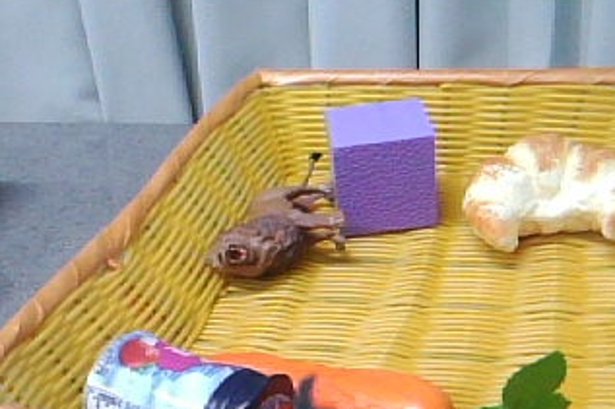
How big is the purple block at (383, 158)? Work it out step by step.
Physical span ≈ 7.8 cm
Edges: (376, 104), (393, 229)
Span in pixels = sqrt((393 - 376)^2 + (229 - 104)^2) = 126 px
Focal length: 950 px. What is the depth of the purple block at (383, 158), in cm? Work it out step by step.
Depth = focal length * physical span / span in pixels = 950 * 7.8 / 126 = 58.8 cm
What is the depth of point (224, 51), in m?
0.796
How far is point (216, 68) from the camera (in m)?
0.804
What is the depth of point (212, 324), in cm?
50.7
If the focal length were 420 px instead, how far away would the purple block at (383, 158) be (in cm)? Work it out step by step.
Depth = focal length * physical span / span in pixels = 420 * 7.8 / 126 = 26.0 cm
